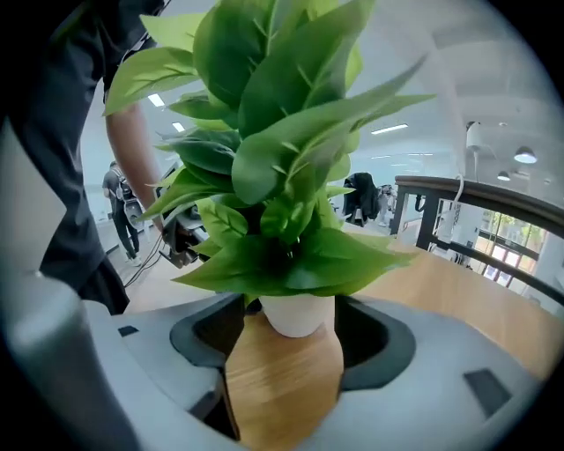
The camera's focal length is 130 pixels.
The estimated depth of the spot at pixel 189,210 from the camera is 16 centimeters.
